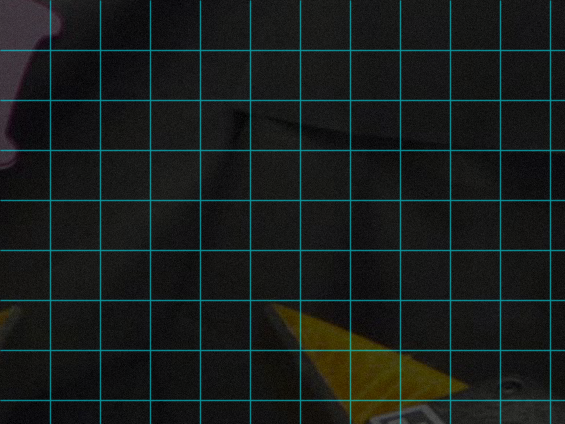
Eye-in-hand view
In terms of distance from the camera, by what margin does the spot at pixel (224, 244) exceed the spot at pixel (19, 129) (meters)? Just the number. 0.188
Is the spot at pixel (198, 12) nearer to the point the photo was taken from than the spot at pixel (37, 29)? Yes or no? no
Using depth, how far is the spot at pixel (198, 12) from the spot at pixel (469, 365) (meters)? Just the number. 0.804
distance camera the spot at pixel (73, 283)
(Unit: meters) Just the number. 0.770
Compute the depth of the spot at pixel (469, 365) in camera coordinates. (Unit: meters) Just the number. 0.510
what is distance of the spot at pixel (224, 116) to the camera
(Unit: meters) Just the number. 0.854
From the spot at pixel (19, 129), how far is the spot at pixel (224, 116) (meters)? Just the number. 0.379
